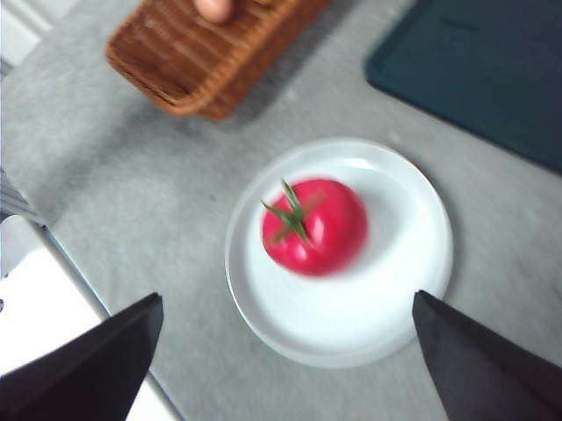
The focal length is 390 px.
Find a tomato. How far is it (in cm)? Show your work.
Pixel: (314, 224)
Edge pixels: (262, 227), (367, 227)
Size in pixels = 367 - 262 = 105 px
Actual size ~ 7.9 cm
Depth = focal length * actual size / size in pixels = 390 * 7.9 / 105 = 29.3 cm
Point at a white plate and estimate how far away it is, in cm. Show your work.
Pixel: (346, 319)
Edge pixels: (271, 346), (403, 157)
Size in pixels = sqrt((403 - 271)**2 + (346 - 157)**2) = 231 px
Actual size ~ 18.5 cm
Depth = focal length * actual size / size in pixels = 390 * 18.5 / 231 = 31.2 cm
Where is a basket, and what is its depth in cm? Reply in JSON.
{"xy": [196, 66], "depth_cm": 48.1}
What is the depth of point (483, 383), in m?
0.09
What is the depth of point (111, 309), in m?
0.40
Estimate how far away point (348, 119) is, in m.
0.38
